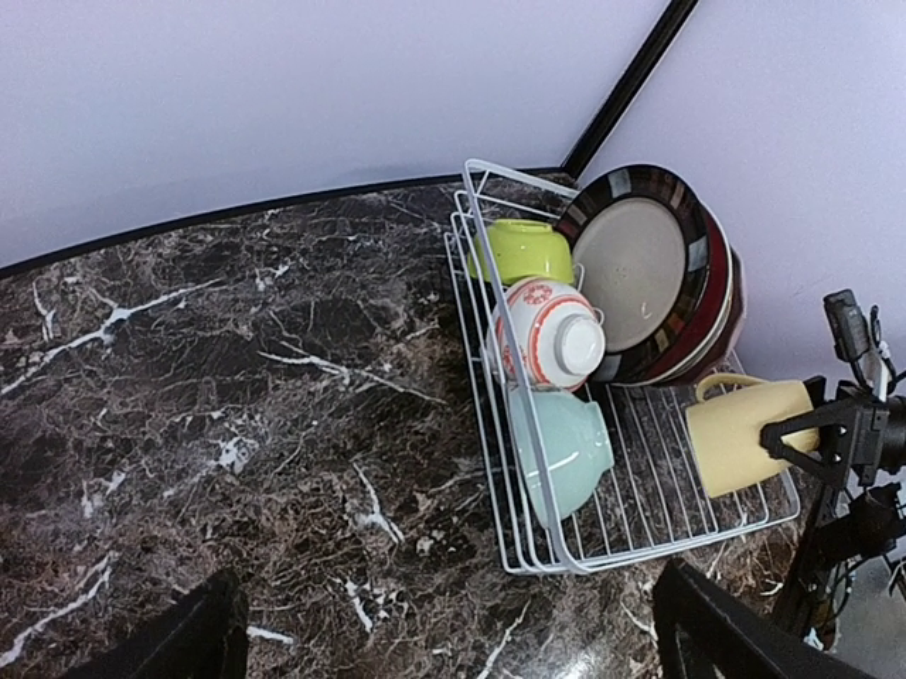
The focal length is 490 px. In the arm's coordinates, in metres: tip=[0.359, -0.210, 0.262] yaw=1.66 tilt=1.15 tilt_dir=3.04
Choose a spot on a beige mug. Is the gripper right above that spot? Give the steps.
Beige mug: at (725, 423)
Where the gripper would land: (306, 648)
Offset right in the picture ~ 0.267 m
Offset up in the picture ~ 0.142 m
Picture right, in the arm's axes = (cos(yaw), sin(yaw)) = (cos(1.66), sin(1.66)) = (-0.089, 0.996)
Picture up, in the arm's axes = (-sin(yaw), cos(yaw)) = (-0.996, -0.089)
Move = offset right * picture right + offset up * picture up = 0.267 * (-0.089, 0.996) + 0.142 * (-0.996, -0.089) = (-0.165, 0.253) m
Target = tip + move = (0.359, -0.210) + (-0.165, 0.253) = (0.194, 0.043) m
Distance to move = sqrt((-0.165)**2 + 0.253**2) = 0.302 m
Lined up (within 0.02 m)? 0.302 >= 0.02, so no
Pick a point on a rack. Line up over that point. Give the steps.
Rack: at (649, 509)
Where the gripper would land: (306, 648)
Offset right in the picture ~ 0.322 m
Offset up in the picture ~ 0.136 m
Picture right, in the arm's axes = (cos(yaw), sin(yaw)) = (cos(1.66), sin(1.66)) = (-0.089, 0.996)
Picture up, in the arm's axes = (-sin(yaw), cos(yaw)) = (-0.996, -0.089)
Move = offset right * picture right + offset up * picture up = 0.322 * (-0.089, 0.996) + 0.136 * (-0.996, -0.089) = (-0.164, 0.309) m
Target = tip + move = (0.359, -0.210) + (-0.164, 0.309) = (0.195, 0.099) m
Distance to move = sqrt((-0.164)**2 + 0.309**2) = 0.350 m
Lined up before the move (within 0.02 m)? 0.350 >= 0.02, so no
